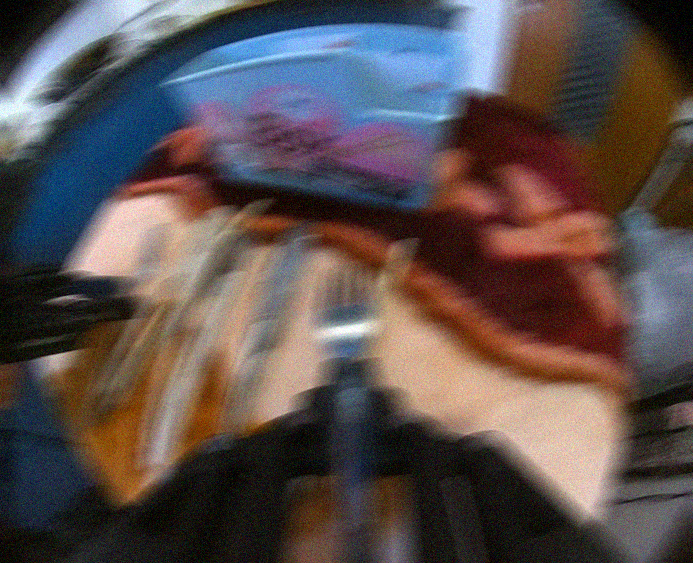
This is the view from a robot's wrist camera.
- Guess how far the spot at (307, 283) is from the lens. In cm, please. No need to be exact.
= 15
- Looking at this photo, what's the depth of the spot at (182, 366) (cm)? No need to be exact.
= 14
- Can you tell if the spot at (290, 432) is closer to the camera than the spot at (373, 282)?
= yep
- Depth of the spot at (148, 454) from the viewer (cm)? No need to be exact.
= 11
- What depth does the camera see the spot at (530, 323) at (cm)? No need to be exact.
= 13
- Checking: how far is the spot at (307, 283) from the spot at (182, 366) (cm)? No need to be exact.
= 9
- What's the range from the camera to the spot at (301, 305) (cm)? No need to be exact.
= 15
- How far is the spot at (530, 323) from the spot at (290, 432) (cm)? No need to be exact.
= 14
